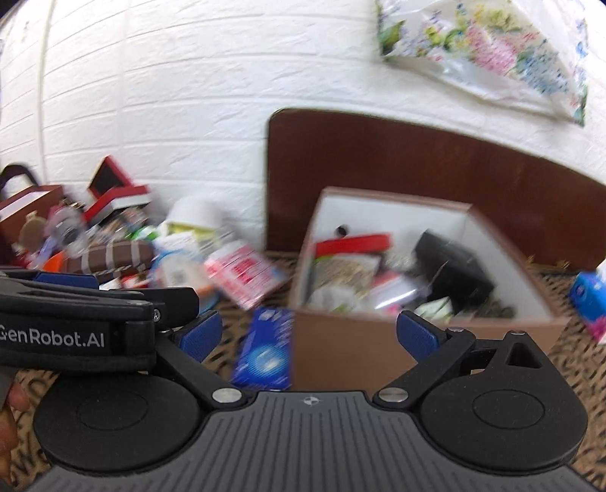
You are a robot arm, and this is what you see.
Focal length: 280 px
From the spot at pixel <172, 86> to the dark brown board near <417, 159> it is 44.9 centimeters.
In camera coordinates, the spot at pixel <128, 171> has a depth of 48.7 centimeters.
The distance separating the spot at pixel <303, 387> and the floral cloth near <492, 49> is roughly 54.1 centimeters.
From the camera's viewpoint, the farther of the spot at pixel <303, 387> and the dark brown board near <417, 159> is the dark brown board near <417, 159>.
